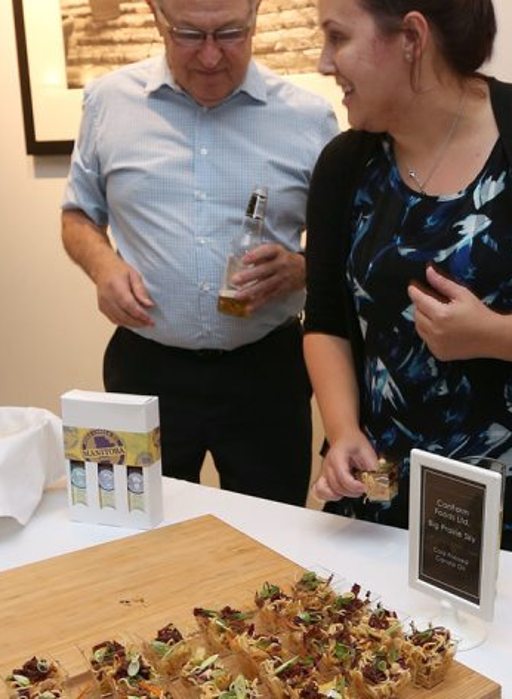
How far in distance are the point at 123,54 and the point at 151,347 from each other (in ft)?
3.99

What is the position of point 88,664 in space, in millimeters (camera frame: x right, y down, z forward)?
(-193, 362, 1021)

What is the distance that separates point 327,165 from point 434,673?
34.7 inches

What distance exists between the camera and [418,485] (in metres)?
1.09

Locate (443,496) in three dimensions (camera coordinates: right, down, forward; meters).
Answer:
(0.22, 0.18, 1.06)

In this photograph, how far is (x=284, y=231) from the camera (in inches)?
81.1

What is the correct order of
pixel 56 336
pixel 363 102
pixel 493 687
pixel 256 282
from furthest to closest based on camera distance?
1. pixel 56 336
2. pixel 256 282
3. pixel 363 102
4. pixel 493 687

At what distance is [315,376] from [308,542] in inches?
12.6

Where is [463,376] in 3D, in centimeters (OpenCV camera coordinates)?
(32, 4, 136)

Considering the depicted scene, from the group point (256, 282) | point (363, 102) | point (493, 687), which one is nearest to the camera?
point (493, 687)

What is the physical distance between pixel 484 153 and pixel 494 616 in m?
0.67

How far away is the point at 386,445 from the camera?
144cm

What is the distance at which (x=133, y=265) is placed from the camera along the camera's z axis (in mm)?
2046

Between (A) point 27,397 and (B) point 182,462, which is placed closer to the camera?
(B) point 182,462

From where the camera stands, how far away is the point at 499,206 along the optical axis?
4.32 feet

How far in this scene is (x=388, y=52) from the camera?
1337mm

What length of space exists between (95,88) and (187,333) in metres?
0.63

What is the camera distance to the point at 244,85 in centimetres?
200

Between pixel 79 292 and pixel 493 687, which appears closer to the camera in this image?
pixel 493 687

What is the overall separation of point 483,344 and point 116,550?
0.61 metres

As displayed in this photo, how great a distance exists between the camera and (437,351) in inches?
50.0

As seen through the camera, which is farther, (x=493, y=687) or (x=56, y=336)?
(x=56, y=336)

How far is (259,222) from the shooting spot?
179 cm
